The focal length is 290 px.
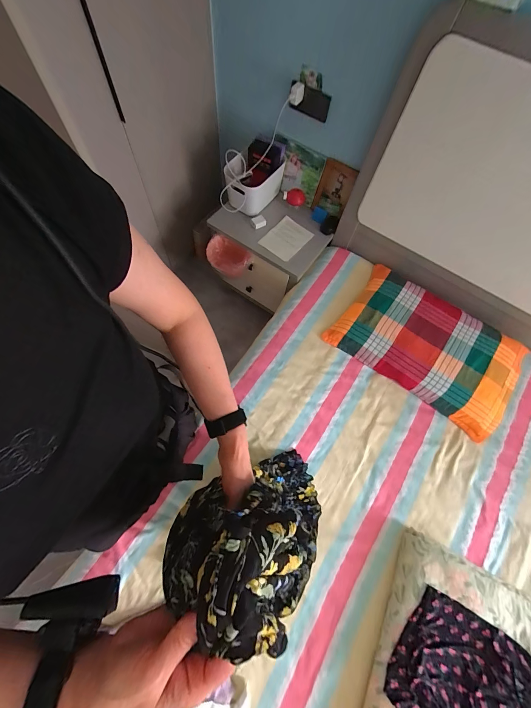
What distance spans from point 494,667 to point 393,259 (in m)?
1.19

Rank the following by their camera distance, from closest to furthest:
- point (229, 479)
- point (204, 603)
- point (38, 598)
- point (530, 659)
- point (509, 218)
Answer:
point (204, 603), point (38, 598), point (229, 479), point (530, 659), point (509, 218)

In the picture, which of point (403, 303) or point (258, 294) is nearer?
point (403, 303)

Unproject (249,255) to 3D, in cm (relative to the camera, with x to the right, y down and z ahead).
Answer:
(-6.4, -39.7, 115.9)

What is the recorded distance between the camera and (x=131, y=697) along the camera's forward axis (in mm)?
204

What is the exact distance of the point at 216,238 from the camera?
3.822 ft

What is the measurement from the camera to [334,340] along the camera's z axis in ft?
3.42

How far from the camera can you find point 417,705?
0.65 m

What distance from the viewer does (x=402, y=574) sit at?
766mm

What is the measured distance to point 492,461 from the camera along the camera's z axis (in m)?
0.94

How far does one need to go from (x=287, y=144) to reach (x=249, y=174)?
0.664ft

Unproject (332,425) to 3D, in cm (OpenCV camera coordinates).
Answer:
(22.4, 23.8, 95.5)

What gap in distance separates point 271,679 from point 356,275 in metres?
1.27

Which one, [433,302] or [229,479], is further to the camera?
[433,302]

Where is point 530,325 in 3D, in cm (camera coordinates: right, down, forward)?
(96.9, -10.3, 104.4)

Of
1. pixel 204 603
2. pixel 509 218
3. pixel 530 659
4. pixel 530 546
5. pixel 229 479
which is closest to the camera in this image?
pixel 204 603

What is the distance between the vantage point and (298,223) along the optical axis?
1172 mm

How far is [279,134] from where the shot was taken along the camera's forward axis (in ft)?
3.53

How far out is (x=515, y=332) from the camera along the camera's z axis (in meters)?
1.09

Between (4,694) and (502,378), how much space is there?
1.27 m

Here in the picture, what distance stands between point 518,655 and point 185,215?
1.89 metres

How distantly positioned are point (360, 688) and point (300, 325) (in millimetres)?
993

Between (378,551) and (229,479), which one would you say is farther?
(378,551)
